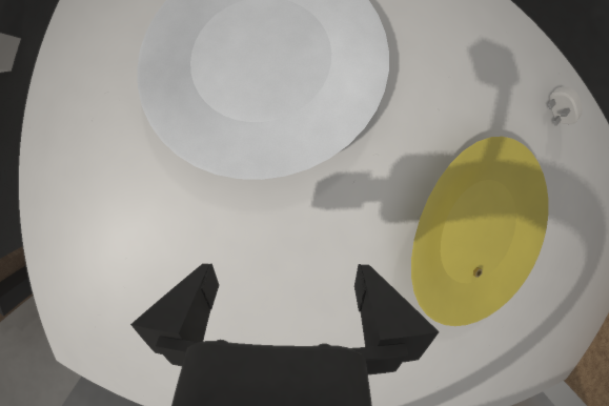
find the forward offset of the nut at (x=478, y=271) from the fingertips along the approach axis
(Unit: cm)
6.7 cm

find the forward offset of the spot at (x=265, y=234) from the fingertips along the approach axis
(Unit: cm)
7.0 cm

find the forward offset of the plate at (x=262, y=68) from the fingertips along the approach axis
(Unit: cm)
10.6 cm

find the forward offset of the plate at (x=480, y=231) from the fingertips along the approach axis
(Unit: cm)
8.0 cm

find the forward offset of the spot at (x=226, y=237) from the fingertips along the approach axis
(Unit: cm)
6.7 cm

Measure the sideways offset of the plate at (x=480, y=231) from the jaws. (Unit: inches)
7.4 in to the right

